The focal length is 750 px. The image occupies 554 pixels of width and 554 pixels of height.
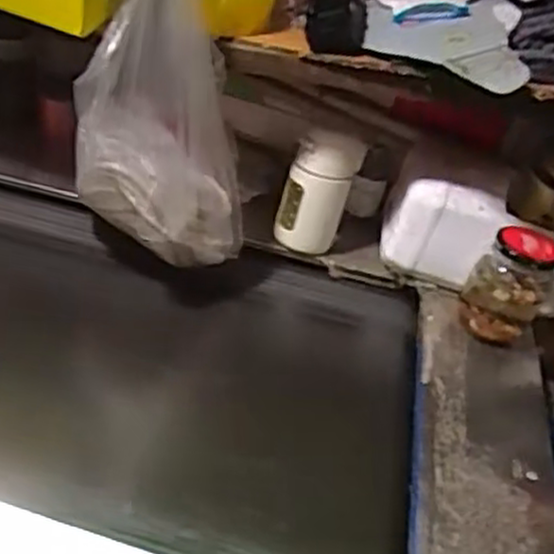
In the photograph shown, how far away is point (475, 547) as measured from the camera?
0.649m

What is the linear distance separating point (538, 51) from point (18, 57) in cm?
64.5

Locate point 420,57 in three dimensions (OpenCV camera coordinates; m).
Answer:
(0.141, -0.220, 0.790)

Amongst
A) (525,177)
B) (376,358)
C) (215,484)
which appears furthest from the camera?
(525,177)

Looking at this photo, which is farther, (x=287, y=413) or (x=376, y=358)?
(x=376, y=358)

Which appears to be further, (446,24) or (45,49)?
(45,49)

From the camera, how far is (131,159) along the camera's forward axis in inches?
29.98

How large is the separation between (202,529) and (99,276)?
383 mm

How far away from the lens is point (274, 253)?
0.976 m

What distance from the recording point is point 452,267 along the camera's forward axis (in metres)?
0.943

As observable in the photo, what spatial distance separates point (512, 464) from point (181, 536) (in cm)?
34.0

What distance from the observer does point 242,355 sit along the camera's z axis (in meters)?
0.810

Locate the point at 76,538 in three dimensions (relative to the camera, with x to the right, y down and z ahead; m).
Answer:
(-0.153, 0.200, 0.547)

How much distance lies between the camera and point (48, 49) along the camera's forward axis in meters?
0.950

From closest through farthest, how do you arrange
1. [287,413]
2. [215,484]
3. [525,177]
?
[215,484]
[287,413]
[525,177]

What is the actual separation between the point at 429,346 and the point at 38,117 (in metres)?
0.643

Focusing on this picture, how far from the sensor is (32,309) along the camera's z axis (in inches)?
32.83

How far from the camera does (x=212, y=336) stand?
0.830m

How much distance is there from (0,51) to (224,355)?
54.8 centimetres

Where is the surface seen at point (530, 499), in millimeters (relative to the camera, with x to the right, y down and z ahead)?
(233, 208, 719)

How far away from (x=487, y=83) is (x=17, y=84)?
654 mm

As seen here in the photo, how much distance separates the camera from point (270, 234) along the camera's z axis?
3.214ft
